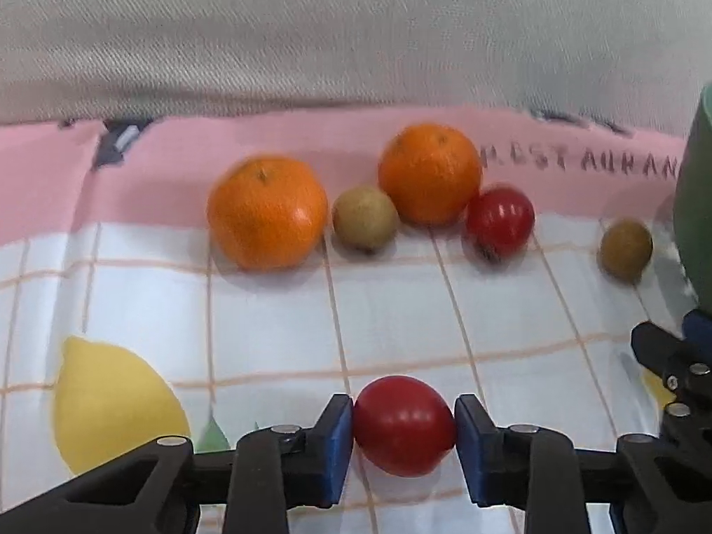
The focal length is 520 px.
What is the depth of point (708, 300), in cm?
22.4
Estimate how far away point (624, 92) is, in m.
0.356
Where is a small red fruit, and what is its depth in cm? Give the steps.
Position in the image: (405, 430)
Endpoints: (361, 390), (441, 458)
Size in pixels = √((441 - 361)² + (458 - 390)²) = 105 px
True size ≈ 2.9 cm
Depth = focal length × true size / size in pixels = 520 × 2.9 / 105 = 14.4 cm
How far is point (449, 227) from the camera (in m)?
0.240
